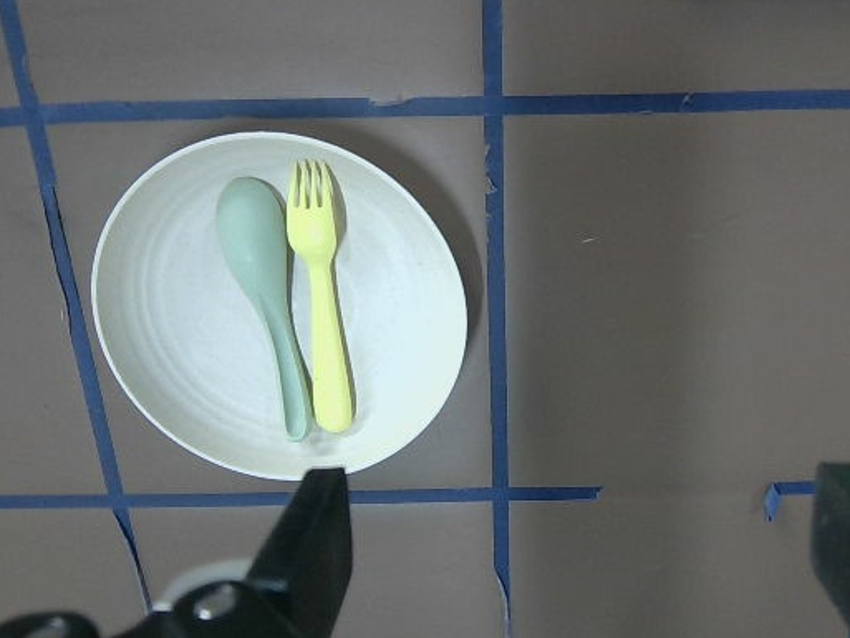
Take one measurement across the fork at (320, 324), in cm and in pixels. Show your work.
Actual span ~ 15.2 cm
Edges: (305, 161), (330, 430)
Span in pixels = sqrt((330 - 305)**2 + (430 - 161)**2) = 270 px
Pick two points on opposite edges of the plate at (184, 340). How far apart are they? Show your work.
Actual span ~ 19.3 cm
Edges: (96, 331), (459, 279)
Span in pixels = sqrt((459 - 96)**2 + (331 - 279)**2) = 367 px
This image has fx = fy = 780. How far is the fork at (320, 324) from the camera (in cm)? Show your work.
Distance = focal length * actual span / span in pixels = 780 * 15.2 / 270 = 43.9 cm
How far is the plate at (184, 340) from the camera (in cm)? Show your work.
Distance = focal length * actual span / span in pixels = 780 * 19.3 / 367 = 41.0 cm
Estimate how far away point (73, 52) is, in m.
0.387
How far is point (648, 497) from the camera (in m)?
0.482
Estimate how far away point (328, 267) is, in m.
0.416
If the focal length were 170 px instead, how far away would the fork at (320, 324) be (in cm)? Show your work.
Distance = focal length * actual span / span in pixels = 170 * 15.2 / 270 = 9.6 cm
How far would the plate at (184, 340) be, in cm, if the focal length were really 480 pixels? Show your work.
Distance = focal length * actual span / span in pixels = 480 * 19.3 / 367 = 25.2 cm
